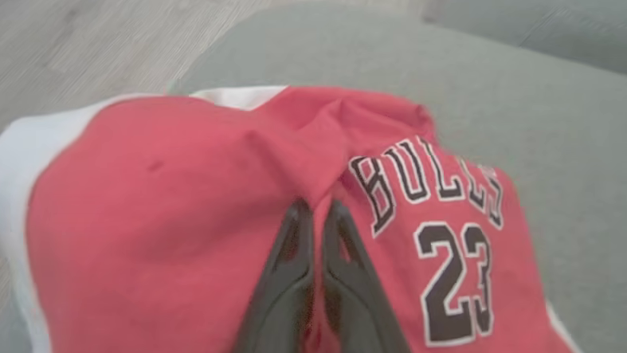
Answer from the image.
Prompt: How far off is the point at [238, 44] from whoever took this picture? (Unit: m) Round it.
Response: It's 0.26 metres away.

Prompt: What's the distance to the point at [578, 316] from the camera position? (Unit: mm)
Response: I'd say 157 millimetres.

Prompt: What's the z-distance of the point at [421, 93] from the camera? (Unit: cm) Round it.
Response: It's about 23 centimetres away.

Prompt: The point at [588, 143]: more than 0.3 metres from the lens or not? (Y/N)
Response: N

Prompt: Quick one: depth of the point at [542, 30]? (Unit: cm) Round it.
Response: I'd say 40 centimetres.

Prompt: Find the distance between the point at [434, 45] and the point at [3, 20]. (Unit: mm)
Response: They're about 932 millimetres apart.

